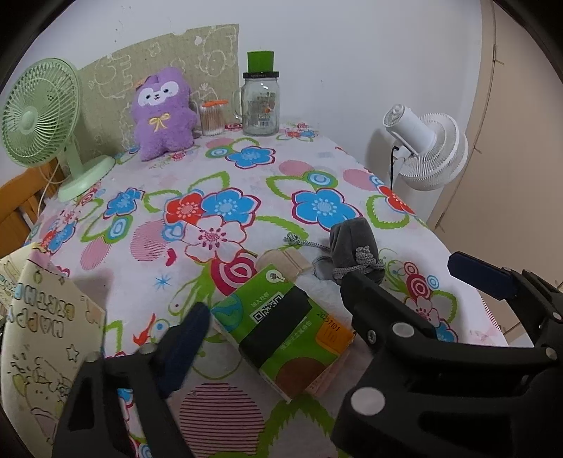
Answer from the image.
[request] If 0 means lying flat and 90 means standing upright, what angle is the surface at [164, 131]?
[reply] 71 deg
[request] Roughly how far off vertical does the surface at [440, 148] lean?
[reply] 28 deg
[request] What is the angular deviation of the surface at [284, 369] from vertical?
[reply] 82 deg
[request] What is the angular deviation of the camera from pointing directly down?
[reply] 47 deg
